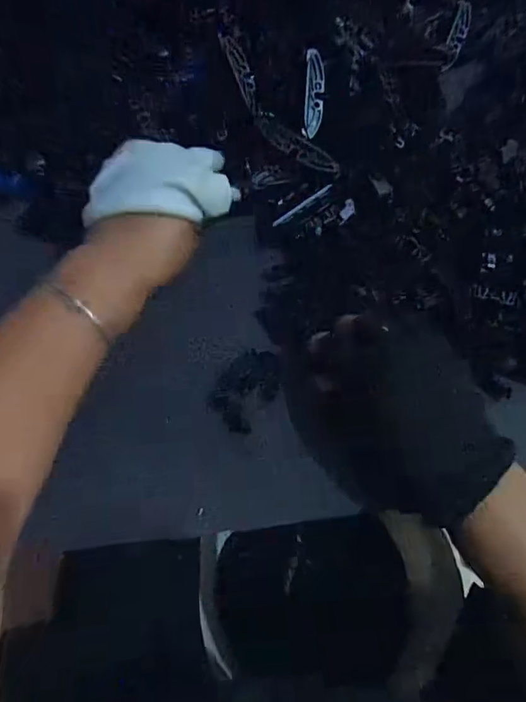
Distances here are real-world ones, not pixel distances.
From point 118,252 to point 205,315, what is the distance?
8.5 centimetres

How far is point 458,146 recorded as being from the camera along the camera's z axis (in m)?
0.41

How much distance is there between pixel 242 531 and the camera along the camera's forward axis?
30.8 cm

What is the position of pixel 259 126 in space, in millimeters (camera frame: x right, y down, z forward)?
(-3, -191, 415)

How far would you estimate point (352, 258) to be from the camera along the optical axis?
0.38 m

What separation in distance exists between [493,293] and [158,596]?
29.3 centimetres

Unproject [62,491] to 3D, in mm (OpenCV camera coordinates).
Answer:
(-116, 81, 281)

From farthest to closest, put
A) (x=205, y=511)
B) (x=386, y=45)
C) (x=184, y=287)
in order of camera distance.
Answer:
(x=386, y=45) → (x=184, y=287) → (x=205, y=511)

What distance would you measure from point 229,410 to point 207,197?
150mm

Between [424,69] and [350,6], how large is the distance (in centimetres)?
9.5

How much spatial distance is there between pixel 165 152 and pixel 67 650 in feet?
1.03

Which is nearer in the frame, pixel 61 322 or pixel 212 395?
pixel 61 322

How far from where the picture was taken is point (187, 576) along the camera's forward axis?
29.4 centimetres

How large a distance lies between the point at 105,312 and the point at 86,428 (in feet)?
0.24

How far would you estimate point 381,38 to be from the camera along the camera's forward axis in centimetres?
46.9

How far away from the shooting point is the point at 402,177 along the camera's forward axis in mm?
398

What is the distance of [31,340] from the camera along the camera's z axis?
0.28 meters

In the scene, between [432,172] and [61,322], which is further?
[432,172]

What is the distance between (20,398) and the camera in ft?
0.88

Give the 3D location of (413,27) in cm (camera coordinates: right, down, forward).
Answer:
(14.7, -31.7, 47.7)

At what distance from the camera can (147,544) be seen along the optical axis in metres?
0.29

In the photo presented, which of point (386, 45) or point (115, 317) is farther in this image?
point (386, 45)

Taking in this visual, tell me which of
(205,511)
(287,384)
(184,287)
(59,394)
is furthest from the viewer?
(184,287)
